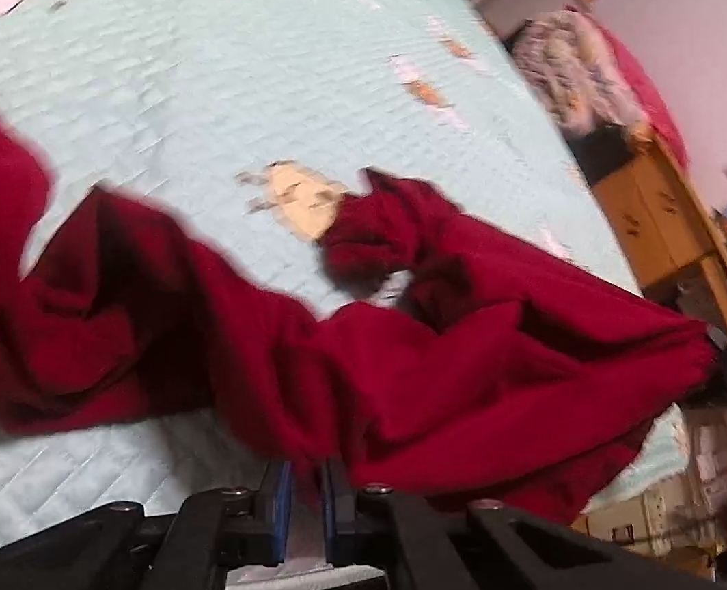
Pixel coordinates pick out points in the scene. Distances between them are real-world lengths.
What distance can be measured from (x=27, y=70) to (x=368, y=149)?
1.035ft

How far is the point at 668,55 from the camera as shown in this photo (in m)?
1.962

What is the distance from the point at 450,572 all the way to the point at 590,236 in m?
0.932

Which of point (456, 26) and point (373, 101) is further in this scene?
point (456, 26)

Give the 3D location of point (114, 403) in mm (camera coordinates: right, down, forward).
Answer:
(-107, 45, 197)

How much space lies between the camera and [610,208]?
164.0 centimetres

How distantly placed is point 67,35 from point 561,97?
1.732m

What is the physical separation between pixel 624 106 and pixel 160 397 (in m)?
1.803

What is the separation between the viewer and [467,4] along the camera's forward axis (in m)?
1.427

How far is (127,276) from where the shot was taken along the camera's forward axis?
0.203 metres

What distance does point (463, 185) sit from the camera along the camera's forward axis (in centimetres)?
59.1

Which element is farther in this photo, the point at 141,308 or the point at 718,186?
the point at 718,186

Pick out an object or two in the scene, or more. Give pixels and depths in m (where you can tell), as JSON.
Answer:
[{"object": "pale green bee-print quilt", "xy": [182, 61], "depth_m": 0.368}, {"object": "dark red knit garment", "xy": [455, 375]}]

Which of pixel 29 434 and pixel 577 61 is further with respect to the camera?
pixel 577 61

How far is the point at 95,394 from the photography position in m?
0.191

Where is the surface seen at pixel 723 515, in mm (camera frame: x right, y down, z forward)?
(1206, 666, 1230)

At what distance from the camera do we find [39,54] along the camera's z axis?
0.905 ft

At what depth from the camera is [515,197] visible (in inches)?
27.64
